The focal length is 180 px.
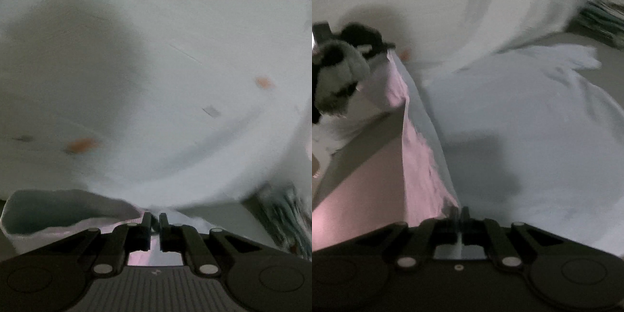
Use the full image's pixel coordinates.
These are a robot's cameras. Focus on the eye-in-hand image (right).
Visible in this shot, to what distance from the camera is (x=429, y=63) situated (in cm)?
59.9

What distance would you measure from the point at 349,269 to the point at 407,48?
0.701m

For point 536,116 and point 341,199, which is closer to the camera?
point 536,116

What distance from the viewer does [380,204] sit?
27.7cm

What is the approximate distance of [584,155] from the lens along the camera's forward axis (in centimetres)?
18.5

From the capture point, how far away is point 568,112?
23.7 cm

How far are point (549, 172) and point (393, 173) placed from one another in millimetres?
269

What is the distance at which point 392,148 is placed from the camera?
15.26 inches

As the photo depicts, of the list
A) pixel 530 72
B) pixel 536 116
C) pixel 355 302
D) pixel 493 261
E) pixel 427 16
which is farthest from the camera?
pixel 427 16

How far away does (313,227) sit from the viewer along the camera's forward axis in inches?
13.98

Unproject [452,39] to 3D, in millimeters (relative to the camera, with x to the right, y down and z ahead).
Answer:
(-53, -432, 554)

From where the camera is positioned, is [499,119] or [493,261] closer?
[493,261]

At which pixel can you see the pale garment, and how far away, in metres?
(540,143), 0.224 metres

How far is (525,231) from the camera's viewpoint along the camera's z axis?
0.079m

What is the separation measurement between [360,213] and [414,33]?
0.606 meters

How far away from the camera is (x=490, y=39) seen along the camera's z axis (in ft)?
1.820

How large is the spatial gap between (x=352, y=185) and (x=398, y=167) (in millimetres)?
173

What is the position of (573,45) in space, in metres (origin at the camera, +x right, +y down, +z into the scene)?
(0.323, -0.342, 0.394)
